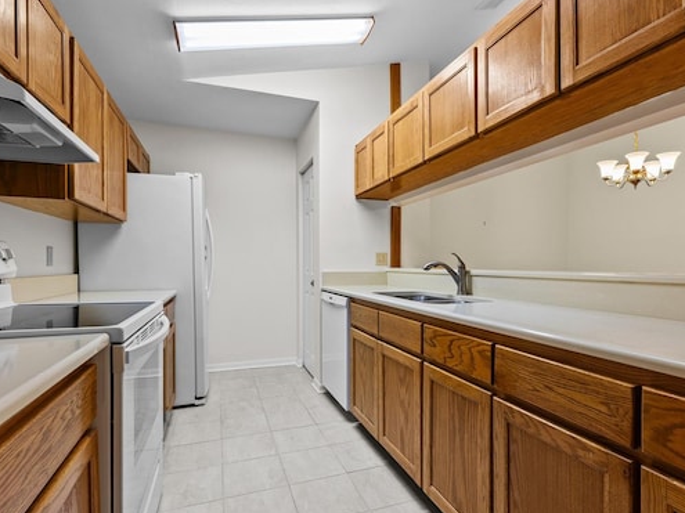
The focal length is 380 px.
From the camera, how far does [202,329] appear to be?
2.80 m

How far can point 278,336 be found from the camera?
3.92m

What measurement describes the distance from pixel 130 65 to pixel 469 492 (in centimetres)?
310

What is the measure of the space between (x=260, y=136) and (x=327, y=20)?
67.2 inches

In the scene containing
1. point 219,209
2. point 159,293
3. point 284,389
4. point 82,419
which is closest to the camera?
point 82,419

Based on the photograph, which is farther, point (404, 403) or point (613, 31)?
point (404, 403)

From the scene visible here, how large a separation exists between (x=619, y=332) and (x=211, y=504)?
1.73 meters

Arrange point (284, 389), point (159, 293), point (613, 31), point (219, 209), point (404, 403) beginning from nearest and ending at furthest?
point (613, 31) < point (404, 403) < point (159, 293) < point (284, 389) < point (219, 209)

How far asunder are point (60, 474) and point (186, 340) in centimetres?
205

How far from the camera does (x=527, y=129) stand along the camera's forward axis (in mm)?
1686

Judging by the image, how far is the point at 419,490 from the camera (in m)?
1.79

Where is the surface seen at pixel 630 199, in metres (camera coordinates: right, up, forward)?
(3.10, 0.61, 4.10)

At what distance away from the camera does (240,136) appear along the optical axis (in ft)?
12.6

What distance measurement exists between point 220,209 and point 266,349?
4.87 feet

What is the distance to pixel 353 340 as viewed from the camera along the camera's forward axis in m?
2.44

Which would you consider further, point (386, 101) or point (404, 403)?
point (386, 101)

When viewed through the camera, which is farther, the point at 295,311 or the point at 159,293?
the point at 295,311

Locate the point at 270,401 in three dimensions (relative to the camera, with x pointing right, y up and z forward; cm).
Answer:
(-55, -112, 290)

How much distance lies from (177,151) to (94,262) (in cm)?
147

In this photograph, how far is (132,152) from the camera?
2904 mm

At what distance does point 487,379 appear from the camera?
1.21 metres

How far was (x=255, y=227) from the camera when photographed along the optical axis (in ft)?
12.7

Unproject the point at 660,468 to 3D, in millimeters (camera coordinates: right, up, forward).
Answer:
(630, -420, 749)
